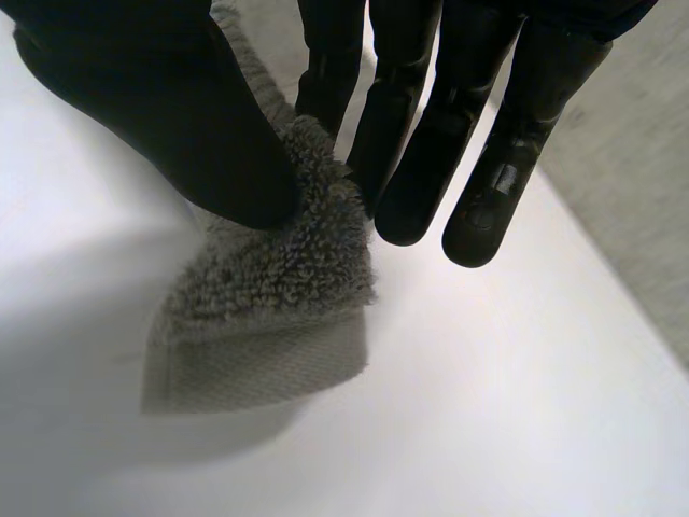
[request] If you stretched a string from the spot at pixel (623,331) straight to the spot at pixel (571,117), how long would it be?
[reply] Roughly 0.275 metres
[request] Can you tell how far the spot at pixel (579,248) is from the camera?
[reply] Roughly 0.522 metres
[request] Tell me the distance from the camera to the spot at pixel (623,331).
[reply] Roughly 0.470 metres
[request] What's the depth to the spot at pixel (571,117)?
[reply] Roughly 0.547 metres
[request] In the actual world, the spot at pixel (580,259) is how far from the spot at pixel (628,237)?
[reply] Roughly 0.087 metres
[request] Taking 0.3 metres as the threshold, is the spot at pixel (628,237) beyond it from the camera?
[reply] Yes
